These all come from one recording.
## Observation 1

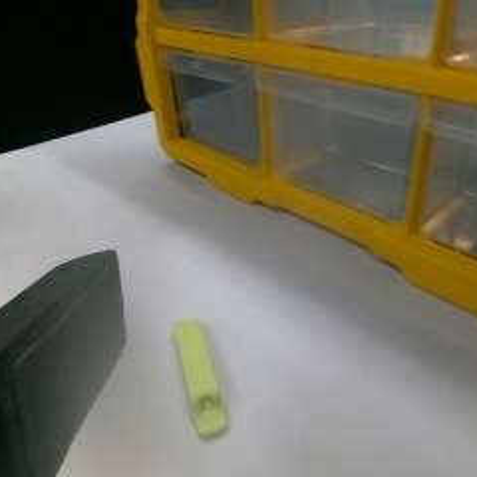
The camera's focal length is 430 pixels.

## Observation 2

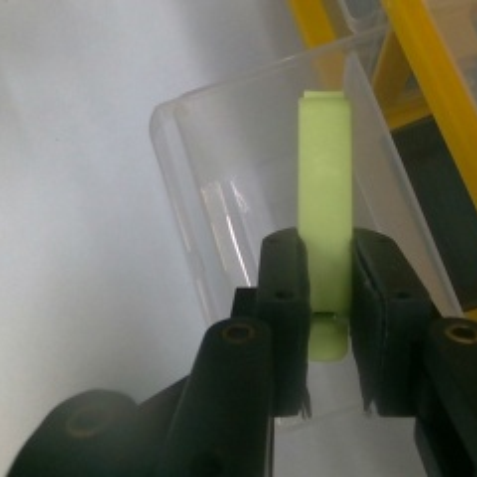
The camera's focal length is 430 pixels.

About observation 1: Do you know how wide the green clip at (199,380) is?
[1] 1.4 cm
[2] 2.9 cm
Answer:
[1]
